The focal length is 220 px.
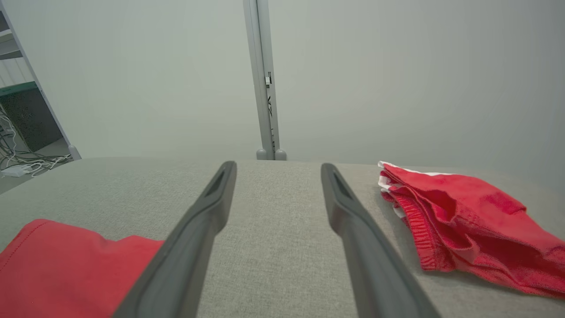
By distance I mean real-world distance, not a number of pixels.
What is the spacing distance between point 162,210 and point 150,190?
0.252 ft

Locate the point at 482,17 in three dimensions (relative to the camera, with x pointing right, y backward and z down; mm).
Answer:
(466, -474, -323)

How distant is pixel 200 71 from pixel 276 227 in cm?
62.5

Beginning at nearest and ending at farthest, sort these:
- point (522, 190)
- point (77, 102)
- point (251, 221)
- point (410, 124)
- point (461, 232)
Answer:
point (461, 232)
point (251, 221)
point (522, 190)
point (410, 124)
point (77, 102)

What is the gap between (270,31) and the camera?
60.6 cm

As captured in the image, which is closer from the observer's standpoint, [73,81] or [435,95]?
[435,95]

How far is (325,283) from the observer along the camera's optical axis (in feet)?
0.670

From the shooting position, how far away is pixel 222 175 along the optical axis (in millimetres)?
97

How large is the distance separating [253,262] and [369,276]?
0.641ft

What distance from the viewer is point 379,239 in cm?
6.7

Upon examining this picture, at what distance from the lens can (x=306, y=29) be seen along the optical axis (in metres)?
0.582

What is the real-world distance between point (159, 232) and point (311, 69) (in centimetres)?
55.0

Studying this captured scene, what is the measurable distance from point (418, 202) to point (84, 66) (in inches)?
44.96

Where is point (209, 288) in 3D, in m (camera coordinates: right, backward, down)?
(-0.070, -0.208, 0.127)

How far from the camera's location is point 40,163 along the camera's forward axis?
1469mm

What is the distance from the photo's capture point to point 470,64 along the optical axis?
0.522m

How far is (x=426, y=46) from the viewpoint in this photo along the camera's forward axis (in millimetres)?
531

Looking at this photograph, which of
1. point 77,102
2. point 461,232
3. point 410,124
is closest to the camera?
point 461,232

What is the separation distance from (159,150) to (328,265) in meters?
0.905

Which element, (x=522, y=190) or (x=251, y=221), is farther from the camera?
(x=522, y=190)

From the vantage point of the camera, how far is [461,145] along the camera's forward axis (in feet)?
2.016

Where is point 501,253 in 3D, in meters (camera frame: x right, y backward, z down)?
(0.194, -0.181, 0.085)
